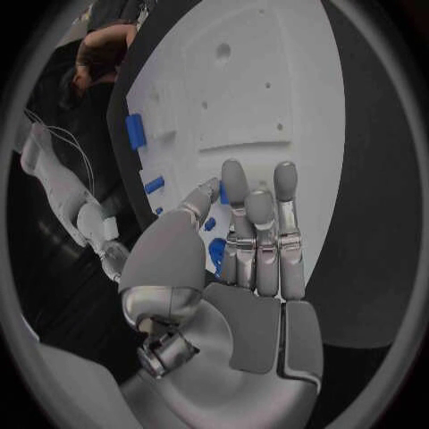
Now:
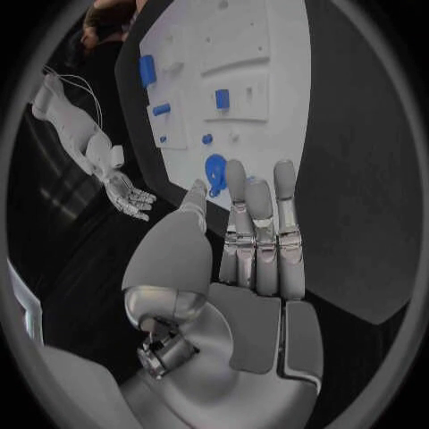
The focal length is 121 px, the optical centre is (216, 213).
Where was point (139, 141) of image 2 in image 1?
[135, 200]
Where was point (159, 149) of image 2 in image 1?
[156, 215]
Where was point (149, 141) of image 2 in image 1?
[145, 205]
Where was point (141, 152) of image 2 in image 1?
[138, 210]
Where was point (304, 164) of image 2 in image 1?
[321, 253]
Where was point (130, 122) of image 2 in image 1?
[125, 179]
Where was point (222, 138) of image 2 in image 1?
[227, 225]
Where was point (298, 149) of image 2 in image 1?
[316, 243]
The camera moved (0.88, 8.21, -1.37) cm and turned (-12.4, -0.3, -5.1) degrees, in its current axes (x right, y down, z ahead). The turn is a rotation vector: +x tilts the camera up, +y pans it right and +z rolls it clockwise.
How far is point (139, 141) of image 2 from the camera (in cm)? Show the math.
In image 1: (135, 200)
Lens distortion: too large to triangulate
Depth by eye ≈ 41.4 cm
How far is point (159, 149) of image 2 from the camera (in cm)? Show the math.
In image 1: (156, 215)
Lens distortion: too large to triangulate
Depth by eye ≈ 34.5 cm
